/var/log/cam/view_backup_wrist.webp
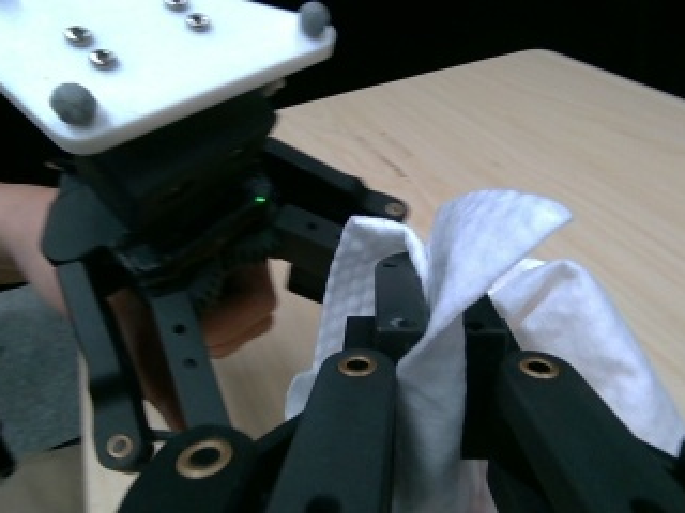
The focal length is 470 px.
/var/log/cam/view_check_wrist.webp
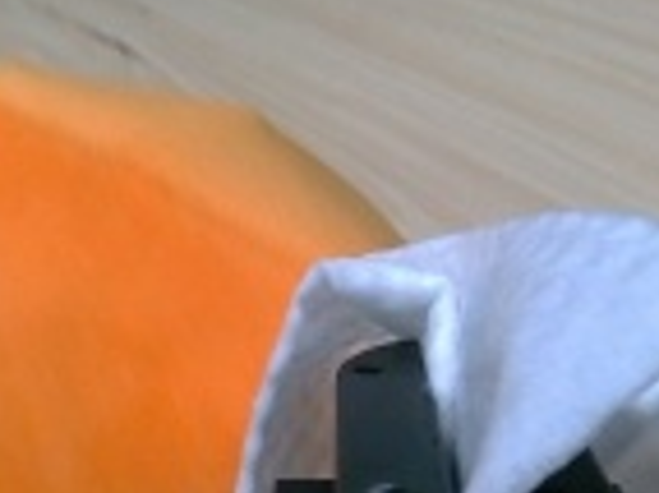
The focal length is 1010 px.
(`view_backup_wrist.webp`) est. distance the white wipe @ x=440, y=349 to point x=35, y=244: 173 millimeters.
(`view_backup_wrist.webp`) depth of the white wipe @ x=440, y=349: 71 millimeters.
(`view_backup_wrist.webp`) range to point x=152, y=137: 96 millimeters.
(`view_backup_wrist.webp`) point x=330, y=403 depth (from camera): 60 millimeters.
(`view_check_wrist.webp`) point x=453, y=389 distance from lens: 92 millimeters.
